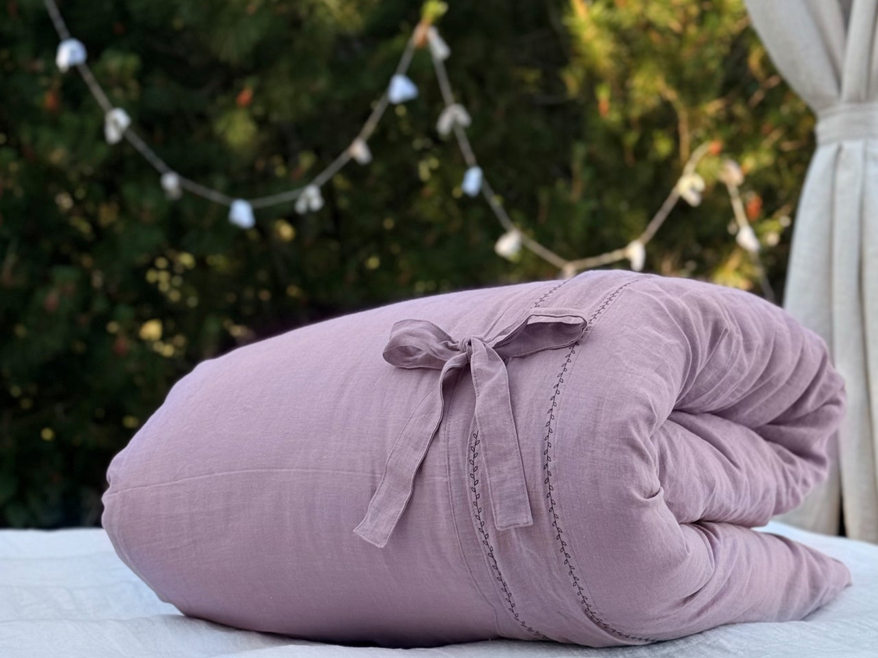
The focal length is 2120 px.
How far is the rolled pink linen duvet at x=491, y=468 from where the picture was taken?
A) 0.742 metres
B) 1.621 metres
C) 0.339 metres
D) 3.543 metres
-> B
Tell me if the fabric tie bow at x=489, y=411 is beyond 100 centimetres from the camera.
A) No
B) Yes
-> B
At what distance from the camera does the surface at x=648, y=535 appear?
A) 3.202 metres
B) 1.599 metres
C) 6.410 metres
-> B
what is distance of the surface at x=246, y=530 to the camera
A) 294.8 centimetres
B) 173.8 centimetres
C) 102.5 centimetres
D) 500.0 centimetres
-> B
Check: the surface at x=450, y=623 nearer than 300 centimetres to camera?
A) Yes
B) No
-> A
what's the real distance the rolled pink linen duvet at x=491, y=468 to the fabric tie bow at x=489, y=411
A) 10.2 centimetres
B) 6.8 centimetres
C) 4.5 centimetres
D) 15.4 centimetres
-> C
